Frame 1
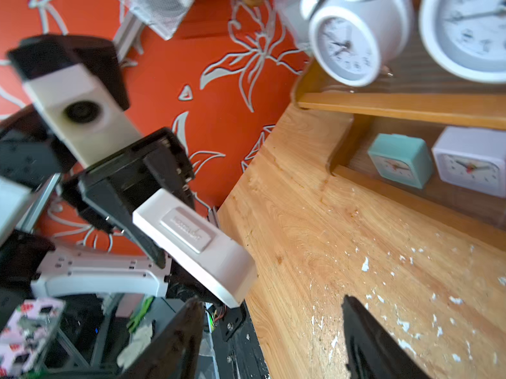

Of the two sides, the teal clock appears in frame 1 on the right.
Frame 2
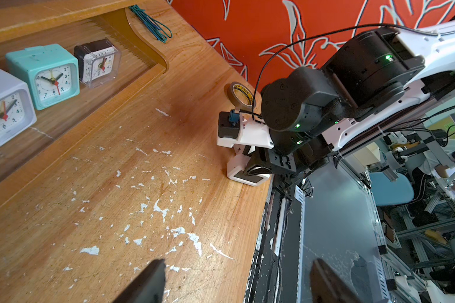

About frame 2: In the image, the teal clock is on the left.
